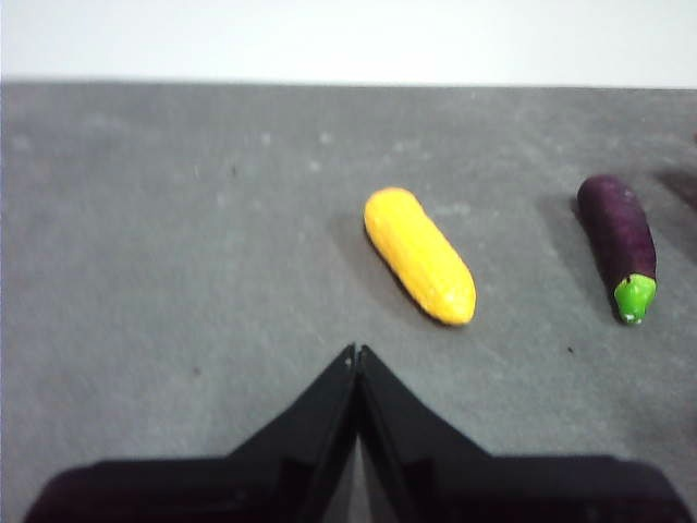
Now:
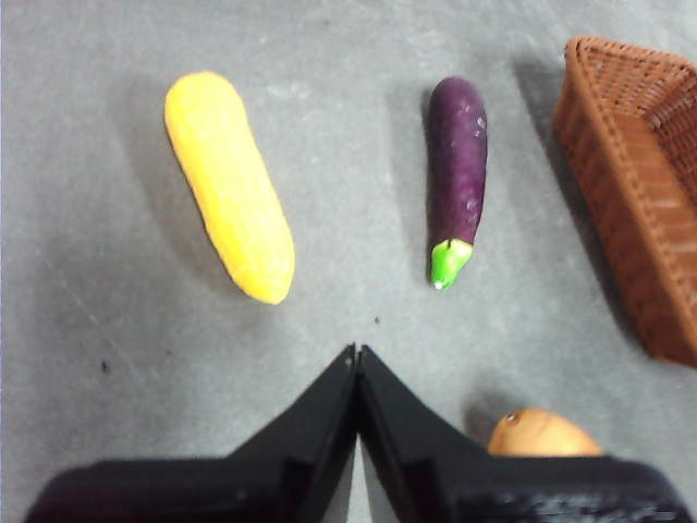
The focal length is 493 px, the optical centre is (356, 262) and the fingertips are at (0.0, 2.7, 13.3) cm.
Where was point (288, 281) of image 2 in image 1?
[472, 302]
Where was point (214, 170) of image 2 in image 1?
[403, 235]
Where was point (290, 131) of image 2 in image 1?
[457, 230]
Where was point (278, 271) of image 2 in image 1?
[461, 291]
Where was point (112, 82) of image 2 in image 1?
[327, 216]
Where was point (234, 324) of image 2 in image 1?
[431, 347]
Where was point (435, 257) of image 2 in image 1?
[617, 297]
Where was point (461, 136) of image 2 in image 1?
[612, 204]
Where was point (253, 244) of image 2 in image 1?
[438, 272]
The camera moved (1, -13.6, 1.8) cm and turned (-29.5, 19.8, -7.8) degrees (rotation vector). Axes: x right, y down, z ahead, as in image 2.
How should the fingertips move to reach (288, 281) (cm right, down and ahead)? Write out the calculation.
Same point in image 1: (472, 302)
Lens distortion: small
Without the rotation = (472, 302) rotated by (29.5, -19.8, 7.8) degrees = (310, 38)
Disparity in y = 38 - 281 = -243 px
Pixels from centre = 38 - 262 = -224 px
Depth = (focal length * move down - pixels from centre * move ahead) / disparity = (493 * (-13.6) - (-224) * 1.8) / (-243) = (-6704.8 - (-403.2)) / (-243) = -6301.6 / (-243) = 25.9 cm
Right of the camera = (x - centre x) * depth / focal length = (288 - 356) * 25.9 / 493 = -3.6 cm
Down from the camera = (y - centre y) * depth / focal length = (281 - 262) * 25.9 / 493 = 1.0 cm
Offset = (right, down, depth) - fingertips = (-3.6, 1.0, 25.9) - (0.0, 2.7, 13.3) = (-3.6, -1.7, 12.6) cm
Would closing now pinch that exact spot? no
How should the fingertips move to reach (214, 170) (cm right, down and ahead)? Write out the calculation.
Same point in image 1: (403, 235)
Lens distortion: small
Without the rotation = (403, 235) rotated by (29.5, -19.8, 7.8) degrees = (243, -66)
Disparity in y = -66 - 170 = -236 px
Pixels from centre = -66 - 262 = -328 px
Depth = (focal length * move down - pixels from centre * move ahead) / disparity = (493 * (-13.6) - (-328) * 1.8) / (-236) = (-6704.8 - (-590.4)) / (-236) = -6114.4 / (-236) = 25.9 cm
Right of the camera = (x - centre x) * depth / focal length = (214 - 356) * 25.9 / 493 = -7.5 cm
Down from the camera = (y - centre y) * depth / focal length = (170 - 262) * 25.9 / 493 = -4.8 cm
Offset = (right, down, depth) - fingertips = (-7.5, -4.8, 25.9) - (0.0, 2.7, 13.3) = (-7.5, -7.5, 12.6) cm
Would closing now pinch that exact spot? no
